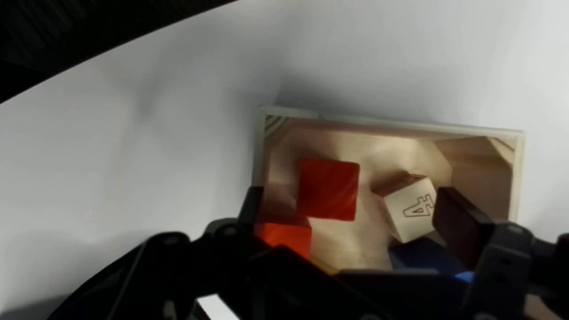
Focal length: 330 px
Is the red block at [328, 190] more distant from the camera than 8cm? Answer yes or no.
Yes
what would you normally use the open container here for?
It's for holding and storing small items.
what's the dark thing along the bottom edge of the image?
a black robot gripper
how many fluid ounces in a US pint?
16 fl oz
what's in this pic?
A black gripper is over an open box of coloured blocks on a white surface, with red, blue and plain ones visible.
